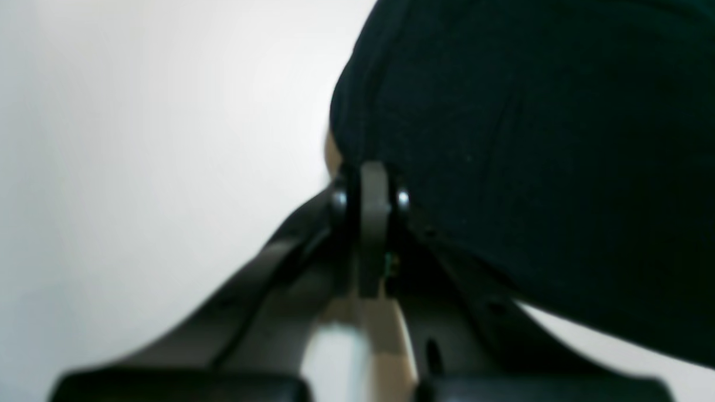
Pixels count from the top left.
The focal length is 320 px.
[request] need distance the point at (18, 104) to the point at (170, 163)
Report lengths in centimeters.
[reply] 8.4 cm
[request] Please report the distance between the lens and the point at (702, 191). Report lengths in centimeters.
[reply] 15.9 cm
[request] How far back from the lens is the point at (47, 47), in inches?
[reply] 6.3 in
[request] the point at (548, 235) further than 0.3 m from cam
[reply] No
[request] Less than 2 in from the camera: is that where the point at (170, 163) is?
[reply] No
